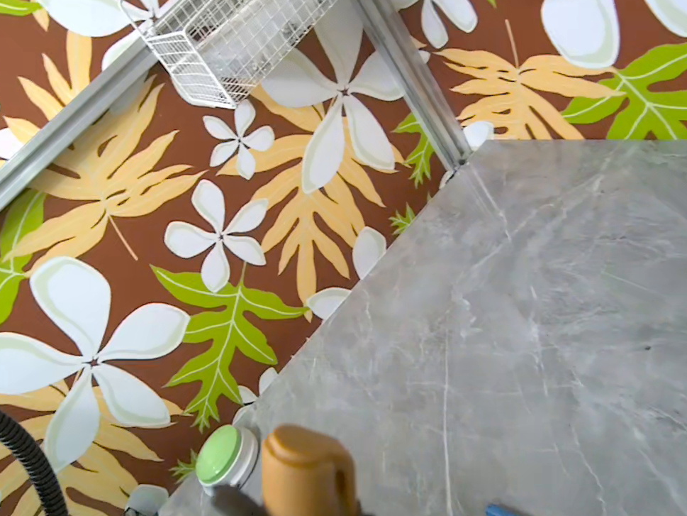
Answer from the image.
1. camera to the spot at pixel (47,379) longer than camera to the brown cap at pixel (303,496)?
Yes
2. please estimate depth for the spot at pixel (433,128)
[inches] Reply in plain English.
In camera coordinates, the spot at pixel (433,128) has a depth of 31.2 in.
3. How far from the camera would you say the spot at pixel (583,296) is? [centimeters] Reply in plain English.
In this image, the depth of the spot at pixel (583,296) is roughly 46.6 cm.
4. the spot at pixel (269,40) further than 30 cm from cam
Yes
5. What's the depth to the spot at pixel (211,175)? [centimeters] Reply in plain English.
The spot at pixel (211,175) is at a depth of 64.6 cm.
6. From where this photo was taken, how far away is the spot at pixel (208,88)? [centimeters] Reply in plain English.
Along the camera's viewing axis, the spot at pixel (208,88) is 52.3 cm out.
